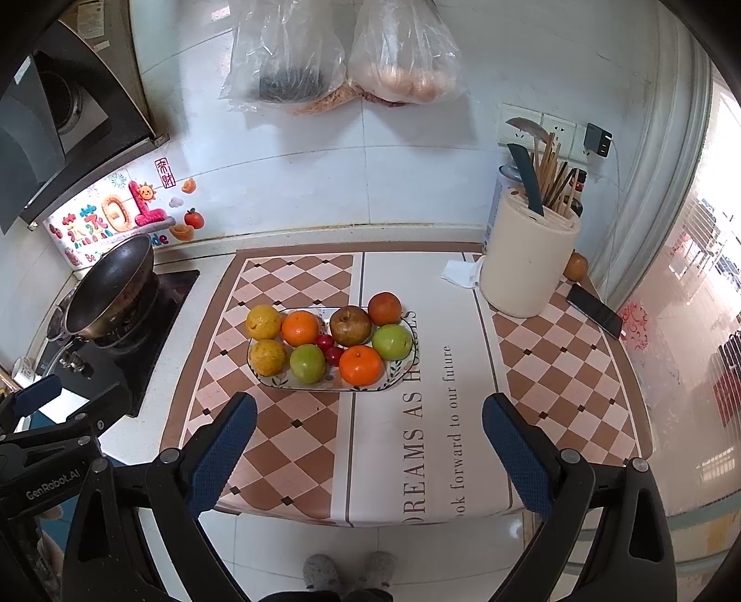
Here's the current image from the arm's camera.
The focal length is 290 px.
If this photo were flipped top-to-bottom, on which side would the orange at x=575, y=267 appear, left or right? right
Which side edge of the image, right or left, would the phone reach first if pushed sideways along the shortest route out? right
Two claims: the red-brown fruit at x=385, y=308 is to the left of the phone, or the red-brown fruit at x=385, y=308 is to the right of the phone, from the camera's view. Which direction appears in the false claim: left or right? right
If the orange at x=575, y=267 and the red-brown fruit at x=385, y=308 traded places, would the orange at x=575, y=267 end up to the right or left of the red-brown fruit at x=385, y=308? left
